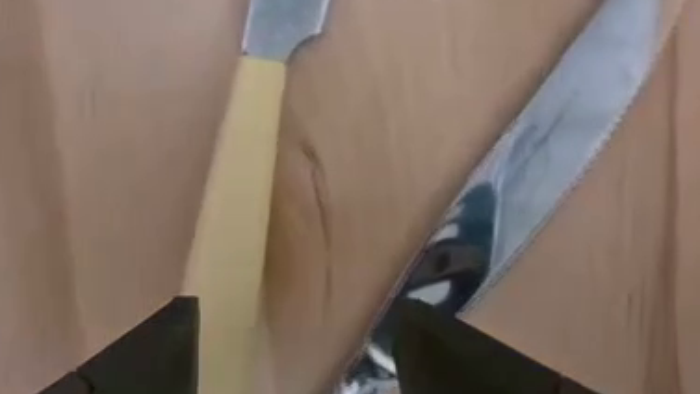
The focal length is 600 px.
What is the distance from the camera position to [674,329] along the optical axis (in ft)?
0.484

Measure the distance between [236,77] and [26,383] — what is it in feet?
0.271

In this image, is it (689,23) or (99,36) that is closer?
(99,36)

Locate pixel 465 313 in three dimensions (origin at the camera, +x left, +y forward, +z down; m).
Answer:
(-0.025, 0.139, 0.026)

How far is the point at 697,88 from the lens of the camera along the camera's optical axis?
0.466ft

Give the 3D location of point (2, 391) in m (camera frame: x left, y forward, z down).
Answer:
(0.078, 0.123, 0.044)

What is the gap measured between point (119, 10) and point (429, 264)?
85 millimetres

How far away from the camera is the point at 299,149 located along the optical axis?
0.129 m

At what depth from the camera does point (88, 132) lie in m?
0.121

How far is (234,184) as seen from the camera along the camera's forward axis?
0.414ft

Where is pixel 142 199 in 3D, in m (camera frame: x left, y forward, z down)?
(0.045, 0.124, 0.001)

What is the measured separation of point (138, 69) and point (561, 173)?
0.305 feet

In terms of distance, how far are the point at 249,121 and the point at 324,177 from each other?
2.0cm

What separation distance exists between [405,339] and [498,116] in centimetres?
5.6

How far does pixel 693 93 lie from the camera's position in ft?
0.466

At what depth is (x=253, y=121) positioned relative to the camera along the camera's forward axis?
0.413 ft

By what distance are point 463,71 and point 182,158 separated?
0.202 ft

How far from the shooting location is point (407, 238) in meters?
0.135

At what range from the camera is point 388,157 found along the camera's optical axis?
0.433 ft

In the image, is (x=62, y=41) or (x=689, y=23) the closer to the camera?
(x=62, y=41)
